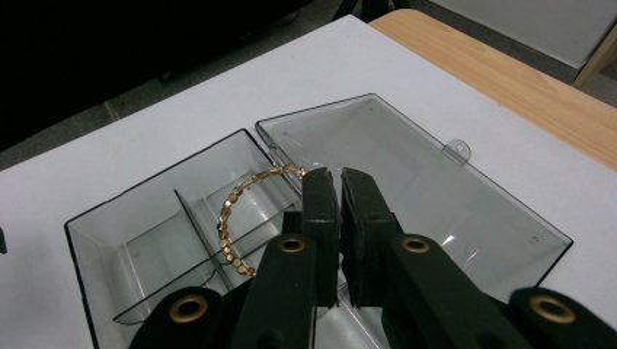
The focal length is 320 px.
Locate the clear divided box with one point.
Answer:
(138,239)

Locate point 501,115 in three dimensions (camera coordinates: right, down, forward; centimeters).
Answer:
(16.4, -5.0, 26.6)

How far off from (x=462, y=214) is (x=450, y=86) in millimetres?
137

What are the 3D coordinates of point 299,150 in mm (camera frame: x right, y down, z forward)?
(-6, -16, 215)

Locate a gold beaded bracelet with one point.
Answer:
[237, 218]

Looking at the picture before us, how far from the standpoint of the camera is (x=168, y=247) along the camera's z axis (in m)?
0.218

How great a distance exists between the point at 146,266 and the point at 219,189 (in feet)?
0.235

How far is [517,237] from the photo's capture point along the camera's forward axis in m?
0.201

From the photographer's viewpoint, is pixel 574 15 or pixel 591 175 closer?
pixel 591 175

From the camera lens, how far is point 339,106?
27.4 cm

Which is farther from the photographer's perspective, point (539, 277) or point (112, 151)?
point (112, 151)

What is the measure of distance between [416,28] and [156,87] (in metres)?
1.072

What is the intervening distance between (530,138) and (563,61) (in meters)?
1.207

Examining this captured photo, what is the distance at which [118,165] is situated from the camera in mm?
266

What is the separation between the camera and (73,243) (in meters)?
0.175

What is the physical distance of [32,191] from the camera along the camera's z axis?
10.09 inches

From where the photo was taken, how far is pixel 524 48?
1.203 metres

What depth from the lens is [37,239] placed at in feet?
0.754

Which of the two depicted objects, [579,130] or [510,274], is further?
[579,130]
